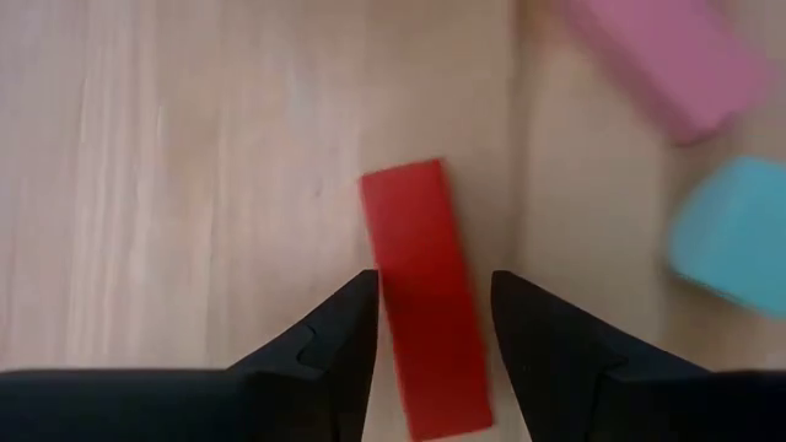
1. Say the depth of the red bar seen at x=426, y=292. Answer in mm. Format: JSON
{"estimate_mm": 109}
2. which direction should the robot hand go, and how much, to face the long pink block seen at x=669, y=49 straight on
Answer in mm. Format: JSON Count right and up as positive.
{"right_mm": 67, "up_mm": 64}
3. How far is the long pink block seen at x=669, y=49 in front of your fingers, counting only the direction they point in mm? Format: JSON
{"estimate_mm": 25}
